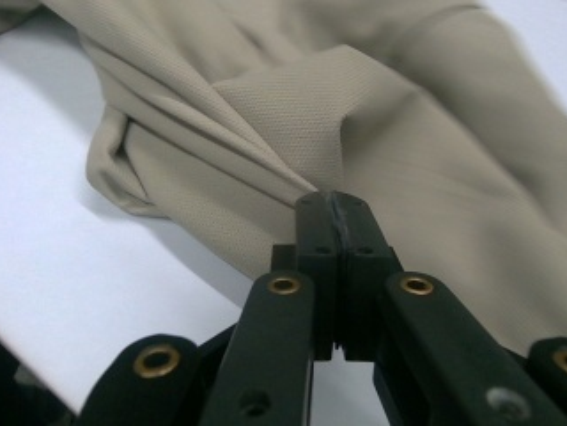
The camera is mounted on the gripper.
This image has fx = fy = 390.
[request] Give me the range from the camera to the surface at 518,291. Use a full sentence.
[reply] The camera sees the surface at 518,291 at a depth of 115 mm.
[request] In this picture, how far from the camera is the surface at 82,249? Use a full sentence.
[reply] From the lens, the surface at 82,249 is about 139 mm away.
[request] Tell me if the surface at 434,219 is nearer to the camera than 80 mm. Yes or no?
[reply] no
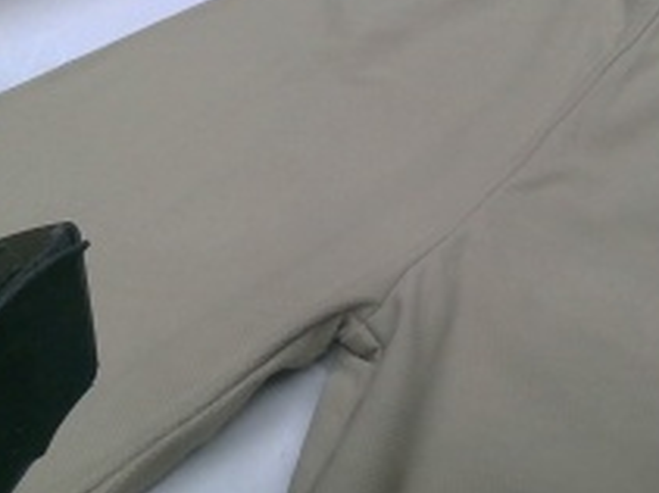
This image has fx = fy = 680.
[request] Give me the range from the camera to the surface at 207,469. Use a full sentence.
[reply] The camera sees the surface at 207,469 at a depth of 149 mm.
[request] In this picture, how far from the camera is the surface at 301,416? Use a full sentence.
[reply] From the lens, the surface at 301,416 is about 156 mm away.
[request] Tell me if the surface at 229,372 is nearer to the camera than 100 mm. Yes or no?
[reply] no
